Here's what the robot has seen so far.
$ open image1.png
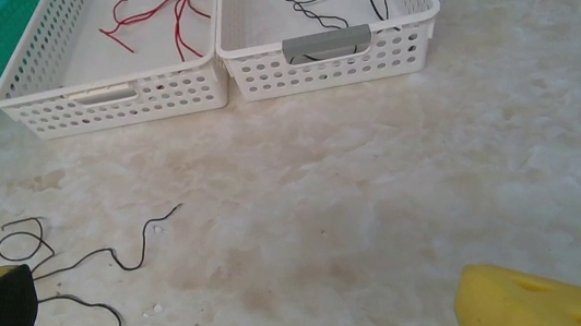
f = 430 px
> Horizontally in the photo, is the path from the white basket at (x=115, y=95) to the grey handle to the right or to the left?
Right.
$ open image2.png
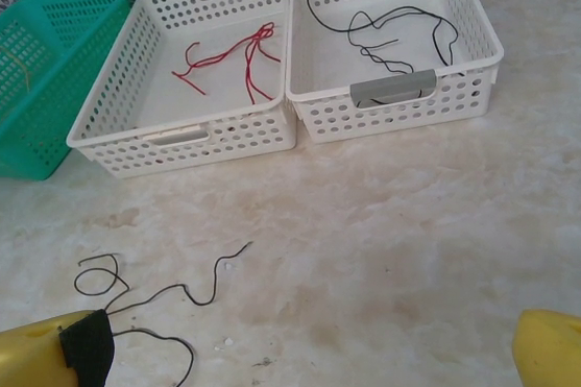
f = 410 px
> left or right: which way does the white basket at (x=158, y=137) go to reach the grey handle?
Right.
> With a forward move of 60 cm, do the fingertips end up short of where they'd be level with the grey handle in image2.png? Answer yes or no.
No.
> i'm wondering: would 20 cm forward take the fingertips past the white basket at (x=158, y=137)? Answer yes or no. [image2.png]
No.
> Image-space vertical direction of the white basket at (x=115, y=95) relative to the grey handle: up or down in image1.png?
Down.
